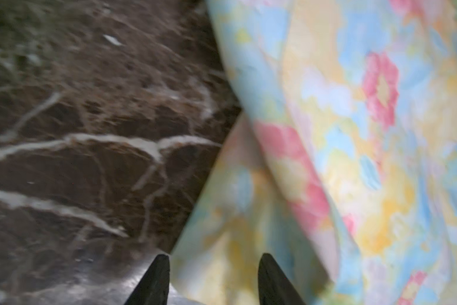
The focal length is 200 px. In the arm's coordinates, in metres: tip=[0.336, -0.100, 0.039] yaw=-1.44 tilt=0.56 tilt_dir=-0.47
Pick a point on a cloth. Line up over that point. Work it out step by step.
Cloth: pixel (352, 183)
Spot straight below the gripper: (202, 253)
Error right in the picture ≈ 0.099 m
Error up in the picture ≈ 0.032 m
Picture right, in the arm's axes = (cos(yaw), sin(yaw)) = (cos(-1.44), sin(-1.44)) = (0.130, -0.991)
Picture up, in the arm's axes = (-sin(yaw), cos(yaw)) = (0.991, 0.130)
Move = error right × picture right + error up × picture up = 0.099 × (0.130, -0.991) + 0.032 × (0.991, 0.130) = (0.045, -0.094) m
Goal = tip + move = (0.336, -0.100) + (0.045, -0.094) = (0.381, -0.194) m
Distance to move = √(0.045² + (-0.094)²) = 0.104 m
Lined up to begin with (within 0.02 m)? 0.104 ≥ 0.02, so no
